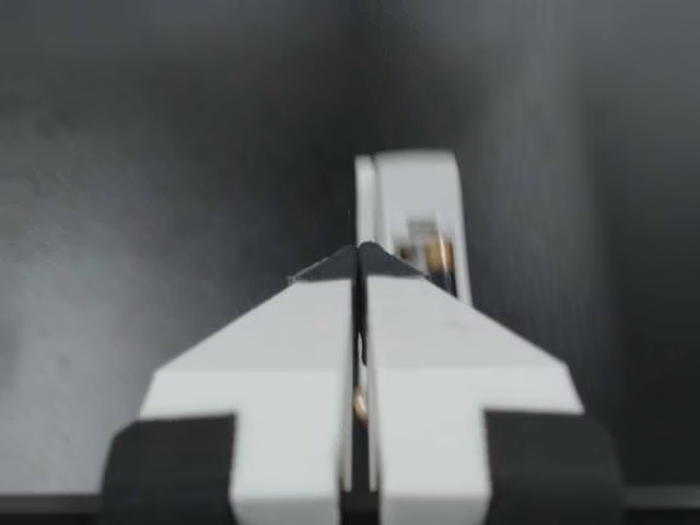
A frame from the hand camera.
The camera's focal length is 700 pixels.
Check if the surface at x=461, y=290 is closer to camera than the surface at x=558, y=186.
Yes
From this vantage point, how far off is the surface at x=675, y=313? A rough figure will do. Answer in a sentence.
In this image, the depth of the surface at x=675, y=313 is roughly 36 cm.
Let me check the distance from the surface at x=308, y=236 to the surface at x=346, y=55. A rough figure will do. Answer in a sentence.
The segment joining the surface at x=308, y=236 and the surface at x=346, y=55 has a length of 14 cm.
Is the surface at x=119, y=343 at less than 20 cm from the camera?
No
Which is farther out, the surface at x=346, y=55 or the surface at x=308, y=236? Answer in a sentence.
Given the surface at x=346, y=55 and the surface at x=308, y=236, the farther one from the lens is the surface at x=346, y=55.
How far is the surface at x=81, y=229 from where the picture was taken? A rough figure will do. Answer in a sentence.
The surface at x=81, y=229 has a depth from the camera of 40 cm.
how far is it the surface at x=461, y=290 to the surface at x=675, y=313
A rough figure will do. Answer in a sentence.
The Euclidean distance from the surface at x=461, y=290 to the surface at x=675, y=313 measures 12 cm.
